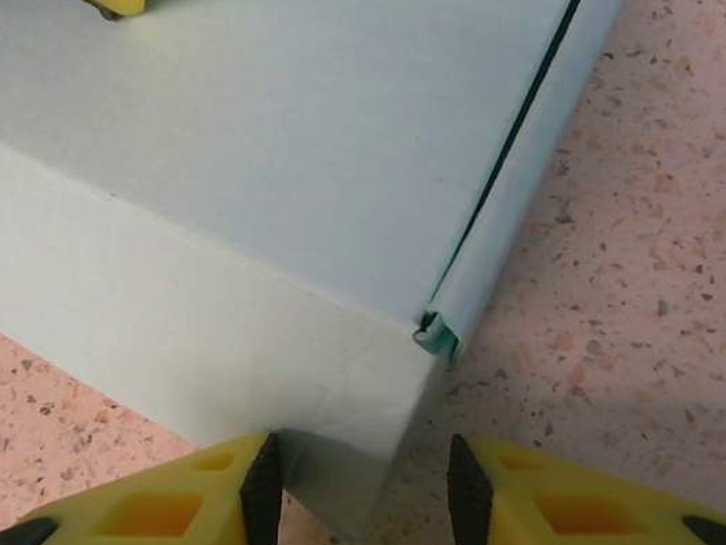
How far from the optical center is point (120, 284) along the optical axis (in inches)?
3.73

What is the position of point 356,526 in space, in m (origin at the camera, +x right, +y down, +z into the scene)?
(-0.001, 0.046, 0.099)

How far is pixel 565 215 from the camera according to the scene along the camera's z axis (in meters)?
0.116

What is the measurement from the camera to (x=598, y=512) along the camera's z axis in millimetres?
70

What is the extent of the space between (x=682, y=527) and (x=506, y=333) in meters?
0.054

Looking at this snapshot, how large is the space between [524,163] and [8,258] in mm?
99

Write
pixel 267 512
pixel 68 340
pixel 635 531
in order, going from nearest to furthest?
pixel 635 531 < pixel 267 512 < pixel 68 340

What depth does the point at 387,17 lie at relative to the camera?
0.086 meters

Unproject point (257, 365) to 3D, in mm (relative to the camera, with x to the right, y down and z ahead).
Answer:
(-17, 15, 88)

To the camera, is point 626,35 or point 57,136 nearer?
point 57,136

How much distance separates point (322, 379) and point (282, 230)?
0.024 m

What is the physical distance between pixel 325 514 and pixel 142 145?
0.073 metres

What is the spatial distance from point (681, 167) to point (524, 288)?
43 millimetres

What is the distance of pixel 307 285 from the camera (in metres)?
0.075

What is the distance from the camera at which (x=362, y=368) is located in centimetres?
7.9

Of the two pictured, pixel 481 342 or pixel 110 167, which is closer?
pixel 110 167

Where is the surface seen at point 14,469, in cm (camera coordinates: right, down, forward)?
(-7.9, 4.5, 12.0)

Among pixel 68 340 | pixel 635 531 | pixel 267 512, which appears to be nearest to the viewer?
pixel 635 531

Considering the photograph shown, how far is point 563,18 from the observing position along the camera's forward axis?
82 millimetres

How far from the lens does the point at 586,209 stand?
11.6cm

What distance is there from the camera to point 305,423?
0.292 ft

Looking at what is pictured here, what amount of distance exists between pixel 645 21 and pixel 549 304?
2.89 inches

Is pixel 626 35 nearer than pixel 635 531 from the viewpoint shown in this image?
No
